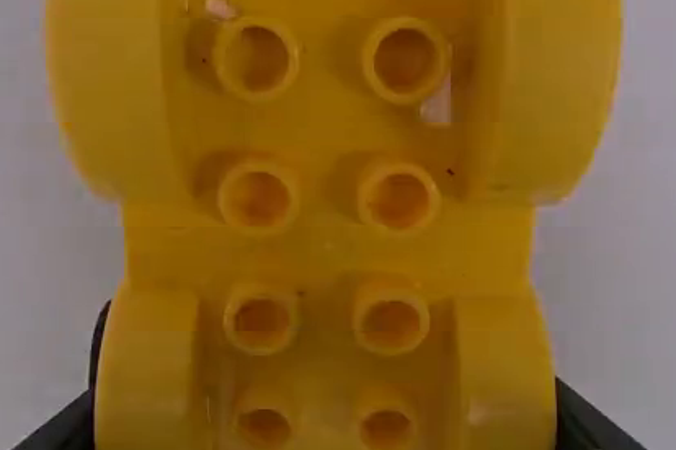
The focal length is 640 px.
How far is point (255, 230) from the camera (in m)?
0.074
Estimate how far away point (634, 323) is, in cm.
11.9
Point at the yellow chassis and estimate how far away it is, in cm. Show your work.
Location: (327, 248)
Opposite edges: (90, 185), (575, 185)
Apparent size = 575 - 90 = 485 px
True size ≈ 5.5 cm
Depth = focal length · true size / apparent size = 640 · 5.5 / 485 = 7.3 cm
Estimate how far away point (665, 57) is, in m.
0.105
